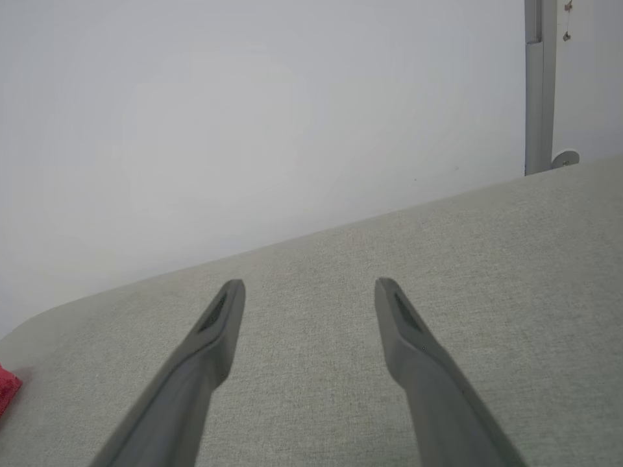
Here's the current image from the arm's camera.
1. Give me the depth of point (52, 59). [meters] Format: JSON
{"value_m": 0.429}
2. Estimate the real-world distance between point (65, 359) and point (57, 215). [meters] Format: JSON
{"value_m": 0.282}
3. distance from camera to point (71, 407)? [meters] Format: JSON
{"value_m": 0.332}
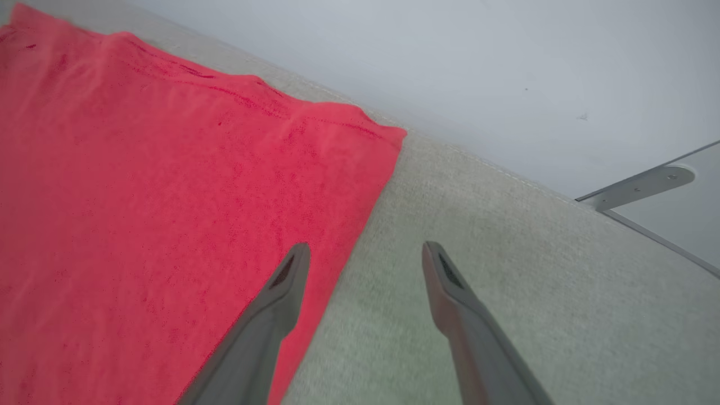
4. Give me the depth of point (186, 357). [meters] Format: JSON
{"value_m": 0.172}
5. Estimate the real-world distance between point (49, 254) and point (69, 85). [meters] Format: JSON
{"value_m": 0.164}
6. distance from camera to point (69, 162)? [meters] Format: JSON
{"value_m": 0.216}
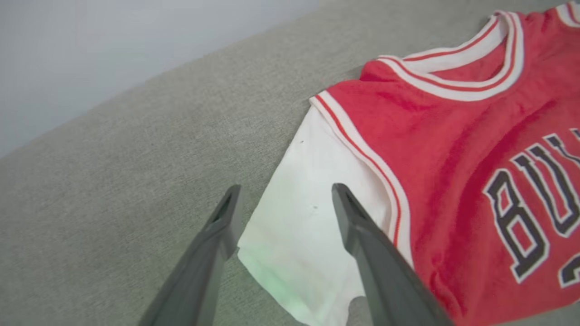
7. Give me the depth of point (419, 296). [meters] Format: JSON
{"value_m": 0.054}
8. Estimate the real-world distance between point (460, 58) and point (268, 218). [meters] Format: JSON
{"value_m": 0.259}
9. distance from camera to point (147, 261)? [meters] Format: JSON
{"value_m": 0.164}
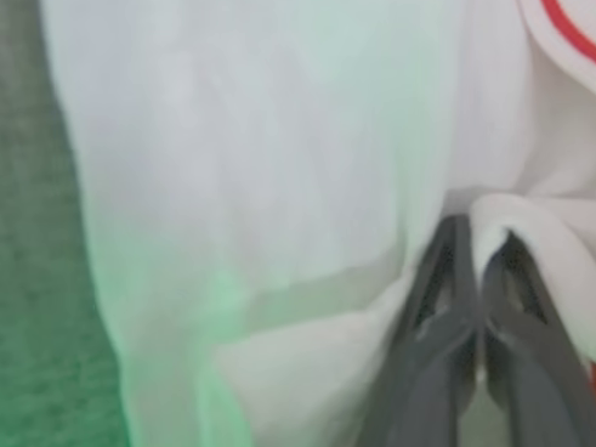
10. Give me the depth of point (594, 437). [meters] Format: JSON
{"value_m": 0.059}
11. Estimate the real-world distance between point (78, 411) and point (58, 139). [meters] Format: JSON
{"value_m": 0.035}
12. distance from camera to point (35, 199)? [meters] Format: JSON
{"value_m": 0.086}
